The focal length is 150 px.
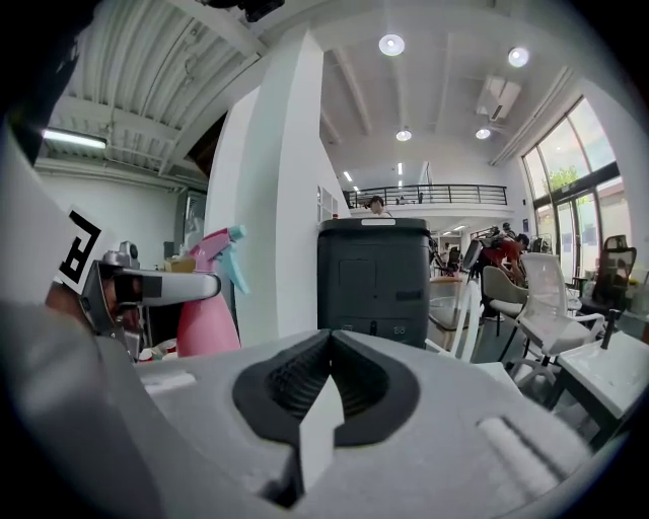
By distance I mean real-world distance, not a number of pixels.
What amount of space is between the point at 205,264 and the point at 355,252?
548 millimetres

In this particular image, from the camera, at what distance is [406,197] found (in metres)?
5.01

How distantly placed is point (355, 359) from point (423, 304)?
2.220 feet

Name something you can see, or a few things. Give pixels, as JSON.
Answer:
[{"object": "bottle", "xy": [207, 305]}]

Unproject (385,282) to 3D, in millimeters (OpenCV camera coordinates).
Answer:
(247, 105, 607)

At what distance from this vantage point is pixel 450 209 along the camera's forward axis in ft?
13.28

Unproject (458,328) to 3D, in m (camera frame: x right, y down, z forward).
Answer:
(0.355, 0.193, 0.312)

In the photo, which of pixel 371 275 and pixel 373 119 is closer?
pixel 371 275

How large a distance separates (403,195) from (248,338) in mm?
5974

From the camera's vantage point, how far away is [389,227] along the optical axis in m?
0.56

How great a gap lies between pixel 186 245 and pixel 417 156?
654.7 centimetres

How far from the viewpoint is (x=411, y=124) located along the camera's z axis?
3.62 metres

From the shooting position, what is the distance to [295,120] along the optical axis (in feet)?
1.44

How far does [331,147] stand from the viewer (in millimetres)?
4962

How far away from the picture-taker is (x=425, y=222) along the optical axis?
54.3cm

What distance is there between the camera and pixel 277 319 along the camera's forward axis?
16.30 inches

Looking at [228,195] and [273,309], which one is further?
[228,195]

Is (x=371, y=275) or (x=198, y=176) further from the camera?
(x=198, y=176)
